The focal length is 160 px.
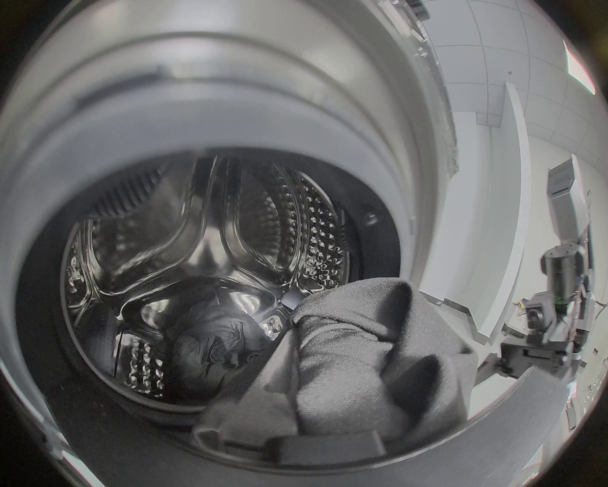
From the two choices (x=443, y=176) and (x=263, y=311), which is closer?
(x=443, y=176)

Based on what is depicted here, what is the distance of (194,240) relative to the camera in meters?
0.263

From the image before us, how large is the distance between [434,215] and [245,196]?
33.1 cm

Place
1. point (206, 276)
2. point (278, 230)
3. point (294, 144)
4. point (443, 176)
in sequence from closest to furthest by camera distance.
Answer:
point (294, 144) < point (443, 176) < point (206, 276) < point (278, 230)

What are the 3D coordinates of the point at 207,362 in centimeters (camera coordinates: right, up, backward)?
(-16.9, -20.9, -22.3)

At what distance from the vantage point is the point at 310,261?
0.430 meters

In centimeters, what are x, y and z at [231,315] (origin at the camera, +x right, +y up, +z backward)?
(-13.2, -13.3, -27.5)

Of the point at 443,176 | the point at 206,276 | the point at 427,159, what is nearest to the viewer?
the point at 427,159

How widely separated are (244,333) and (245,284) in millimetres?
136

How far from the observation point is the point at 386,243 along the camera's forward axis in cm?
12.6

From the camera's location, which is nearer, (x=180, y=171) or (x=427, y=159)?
(x=427, y=159)

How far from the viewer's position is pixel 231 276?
33.7cm

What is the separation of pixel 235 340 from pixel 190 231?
0.208 metres

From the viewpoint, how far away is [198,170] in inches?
10.02

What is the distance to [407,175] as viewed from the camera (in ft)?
0.344

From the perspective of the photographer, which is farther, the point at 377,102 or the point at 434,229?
the point at 434,229

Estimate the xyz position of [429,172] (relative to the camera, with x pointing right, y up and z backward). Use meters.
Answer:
(0.123, 0.069, -0.127)

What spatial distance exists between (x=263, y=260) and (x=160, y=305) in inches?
10.18

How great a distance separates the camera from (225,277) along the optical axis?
0.327m

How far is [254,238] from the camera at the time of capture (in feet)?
1.177

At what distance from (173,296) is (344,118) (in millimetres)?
397

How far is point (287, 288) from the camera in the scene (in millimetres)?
464

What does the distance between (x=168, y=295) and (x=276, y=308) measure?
11.02 inches
